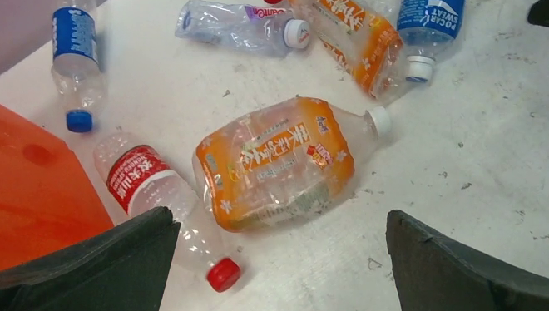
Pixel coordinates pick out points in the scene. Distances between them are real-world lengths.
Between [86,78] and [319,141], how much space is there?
355 mm

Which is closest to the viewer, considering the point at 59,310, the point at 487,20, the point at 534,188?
the point at 59,310

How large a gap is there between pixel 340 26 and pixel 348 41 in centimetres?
1.7

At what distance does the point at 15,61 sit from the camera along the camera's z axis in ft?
1.98

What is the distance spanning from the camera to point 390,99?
1.328 feet

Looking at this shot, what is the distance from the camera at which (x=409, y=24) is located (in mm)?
373

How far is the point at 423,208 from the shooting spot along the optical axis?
35.4 centimetres

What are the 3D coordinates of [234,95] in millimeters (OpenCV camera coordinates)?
(-50, -76, 464)

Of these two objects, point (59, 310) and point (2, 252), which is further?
point (2, 252)

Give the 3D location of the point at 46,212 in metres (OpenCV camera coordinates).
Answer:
(-0.213, 0.054, 0.343)

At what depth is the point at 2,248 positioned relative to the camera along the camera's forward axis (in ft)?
0.90

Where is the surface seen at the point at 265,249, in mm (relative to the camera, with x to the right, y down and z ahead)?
(-9, 101, 383)

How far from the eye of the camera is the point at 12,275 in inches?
3.15

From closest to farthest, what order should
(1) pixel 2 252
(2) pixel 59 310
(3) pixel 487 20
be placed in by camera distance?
(2) pixel 59 310
(1) pixel 2 252
(3) pixel 487 20

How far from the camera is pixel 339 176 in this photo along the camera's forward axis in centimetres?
33.1

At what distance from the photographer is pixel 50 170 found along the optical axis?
41.1cm

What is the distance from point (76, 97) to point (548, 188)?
0.56m

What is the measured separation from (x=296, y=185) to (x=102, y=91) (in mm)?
341

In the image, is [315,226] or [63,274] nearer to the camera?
[63,274]

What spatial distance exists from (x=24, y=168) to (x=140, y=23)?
0.930 feet

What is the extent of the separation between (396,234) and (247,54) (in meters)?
0.39

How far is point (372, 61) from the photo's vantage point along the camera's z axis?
1.203 feet

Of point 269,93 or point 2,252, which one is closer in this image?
point 2,252
